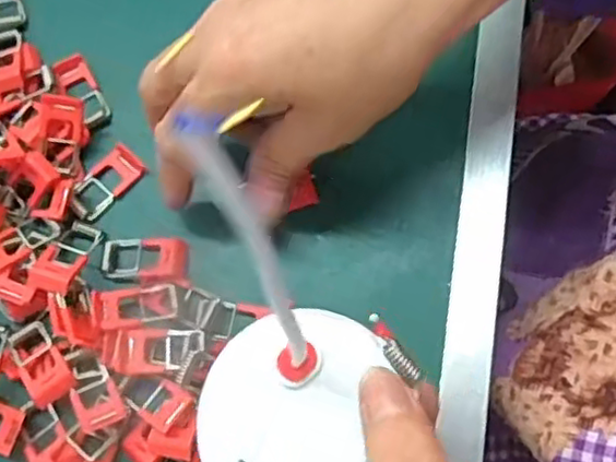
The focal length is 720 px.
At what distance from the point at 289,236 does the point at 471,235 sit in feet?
0.298

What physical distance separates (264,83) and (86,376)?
0.483 ft

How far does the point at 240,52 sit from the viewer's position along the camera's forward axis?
0.791 ft

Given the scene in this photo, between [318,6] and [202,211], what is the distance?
11.7cm

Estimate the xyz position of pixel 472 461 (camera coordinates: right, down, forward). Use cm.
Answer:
(6.8, 9.6, 29.9)

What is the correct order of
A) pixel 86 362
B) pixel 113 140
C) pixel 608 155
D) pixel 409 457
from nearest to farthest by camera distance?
pixel 409 457 → pixel 86 362 → pixel 113 140 → pixel 608 155

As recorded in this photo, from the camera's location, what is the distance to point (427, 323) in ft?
1.001

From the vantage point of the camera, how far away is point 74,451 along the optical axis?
28.8 cm

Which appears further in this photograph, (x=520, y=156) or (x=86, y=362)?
(x=520, y=156)

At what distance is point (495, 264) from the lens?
33.1 cm

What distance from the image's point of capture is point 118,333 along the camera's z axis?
29.8 cm

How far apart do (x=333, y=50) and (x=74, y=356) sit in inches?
6.51

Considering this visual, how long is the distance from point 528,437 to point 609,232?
0.442 ft

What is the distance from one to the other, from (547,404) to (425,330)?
0.232 ft

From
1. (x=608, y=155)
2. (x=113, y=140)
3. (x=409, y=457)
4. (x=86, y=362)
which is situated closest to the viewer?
(x=409, y=457)

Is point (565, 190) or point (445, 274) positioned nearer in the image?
point (445, 274)

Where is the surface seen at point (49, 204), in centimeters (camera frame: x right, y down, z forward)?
(-11.5, -1.2, 32.1)

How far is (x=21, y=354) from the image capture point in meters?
0.304

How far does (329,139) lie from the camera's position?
266 millimetres

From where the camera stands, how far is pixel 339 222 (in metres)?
0.317

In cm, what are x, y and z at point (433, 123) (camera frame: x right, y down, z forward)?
(5.8, -4.9, 33.3)

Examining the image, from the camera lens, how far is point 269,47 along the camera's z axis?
0.786ft
